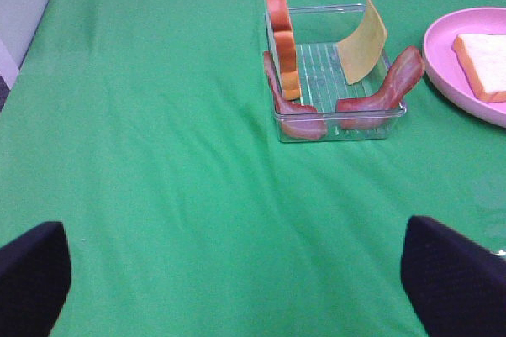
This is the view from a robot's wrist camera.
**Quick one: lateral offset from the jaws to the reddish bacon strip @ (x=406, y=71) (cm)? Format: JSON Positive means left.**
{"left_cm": -17.7}

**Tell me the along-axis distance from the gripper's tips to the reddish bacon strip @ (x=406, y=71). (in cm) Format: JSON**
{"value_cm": 31.3}

